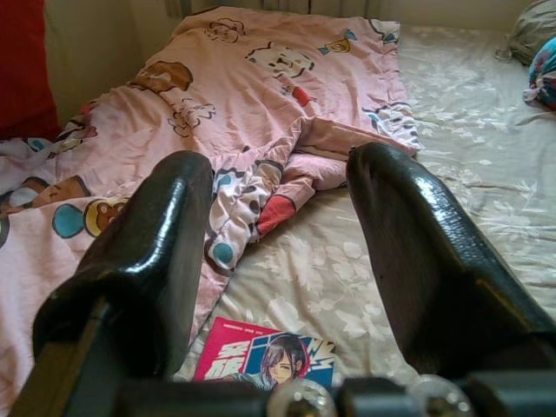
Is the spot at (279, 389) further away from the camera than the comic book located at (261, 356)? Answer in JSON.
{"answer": false}
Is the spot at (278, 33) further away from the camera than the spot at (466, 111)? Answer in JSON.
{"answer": true}
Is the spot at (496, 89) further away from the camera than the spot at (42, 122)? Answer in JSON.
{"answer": true}
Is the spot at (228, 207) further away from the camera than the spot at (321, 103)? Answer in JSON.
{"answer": false}
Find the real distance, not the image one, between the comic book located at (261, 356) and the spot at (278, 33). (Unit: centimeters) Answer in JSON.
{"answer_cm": 98.4}
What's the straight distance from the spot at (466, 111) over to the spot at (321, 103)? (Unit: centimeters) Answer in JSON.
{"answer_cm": 35.9}
